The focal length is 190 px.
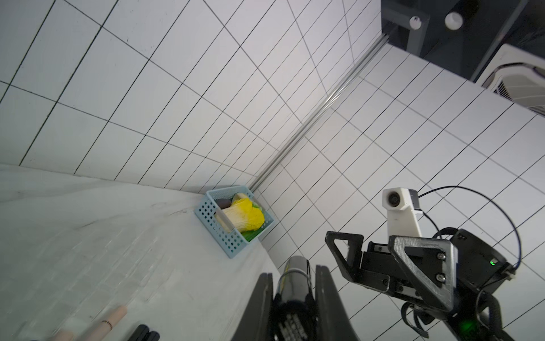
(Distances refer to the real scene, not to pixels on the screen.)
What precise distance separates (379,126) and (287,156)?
0.396 metres

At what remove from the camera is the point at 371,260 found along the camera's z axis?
0.271 meters

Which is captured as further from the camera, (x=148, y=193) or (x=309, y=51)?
(x=309, y=51)

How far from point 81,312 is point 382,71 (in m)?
1.070

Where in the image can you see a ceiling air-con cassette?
(515, 79)

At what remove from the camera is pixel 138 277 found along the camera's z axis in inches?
14.49

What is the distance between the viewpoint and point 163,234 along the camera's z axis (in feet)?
1.565

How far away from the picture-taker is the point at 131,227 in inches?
16.84

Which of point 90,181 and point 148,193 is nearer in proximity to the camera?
point 90,181

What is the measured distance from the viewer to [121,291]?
1.097 feet

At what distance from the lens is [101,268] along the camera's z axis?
33.5 centimetres

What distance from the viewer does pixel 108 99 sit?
0.395m

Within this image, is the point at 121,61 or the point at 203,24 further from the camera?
the point at 203,24

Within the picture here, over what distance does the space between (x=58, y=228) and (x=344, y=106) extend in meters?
0.907

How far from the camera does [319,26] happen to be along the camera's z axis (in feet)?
2.047

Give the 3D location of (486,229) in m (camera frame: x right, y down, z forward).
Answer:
(0.624, 0.166, 0.584)

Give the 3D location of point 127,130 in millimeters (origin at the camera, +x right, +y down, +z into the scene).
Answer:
(-366, -91, 453)

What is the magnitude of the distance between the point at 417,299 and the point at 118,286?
46.0 centimetres
